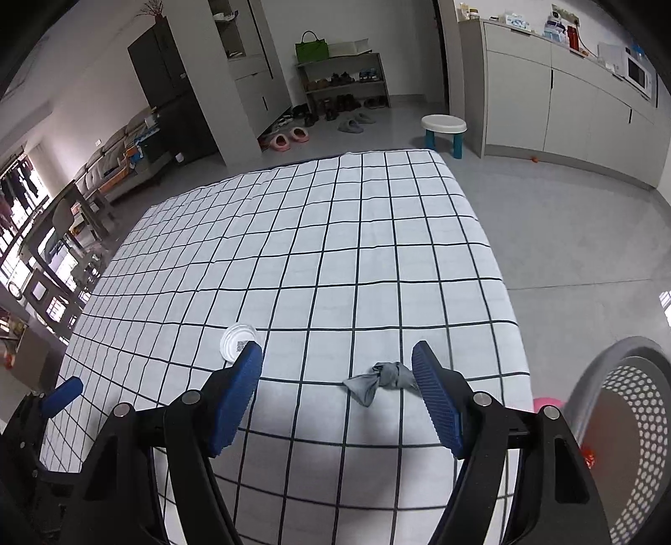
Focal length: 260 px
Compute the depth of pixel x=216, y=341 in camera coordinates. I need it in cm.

approx. 22.9 cm

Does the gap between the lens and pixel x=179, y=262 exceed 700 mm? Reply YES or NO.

NO

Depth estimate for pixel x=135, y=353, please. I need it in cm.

approx. 23.9 cm

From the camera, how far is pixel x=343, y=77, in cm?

approx. 184.6 cm

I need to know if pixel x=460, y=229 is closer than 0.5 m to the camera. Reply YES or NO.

YES

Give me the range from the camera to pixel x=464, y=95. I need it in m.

approx. 1.101 m

